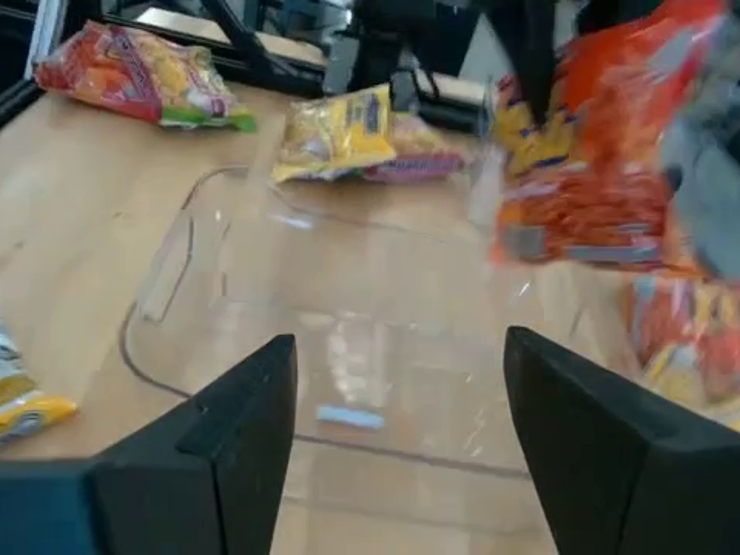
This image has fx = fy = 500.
Prompt: What is the depth value of the yellow Maruchan packet near [335, 139] (inches)? Leave out the unit.
Response: 18.8

Prompt: I'm about to grab the yellow Maruchan packet near [335, 139]. How wide is it (inches)? Leave out the unit.
Response: 4.2

